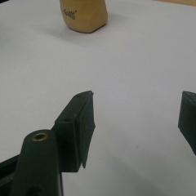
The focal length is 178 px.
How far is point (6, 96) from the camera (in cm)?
21.6
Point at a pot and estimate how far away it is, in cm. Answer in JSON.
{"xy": [83, 13], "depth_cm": 28.6}
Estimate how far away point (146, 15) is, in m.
0.35
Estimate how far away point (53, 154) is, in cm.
6.1
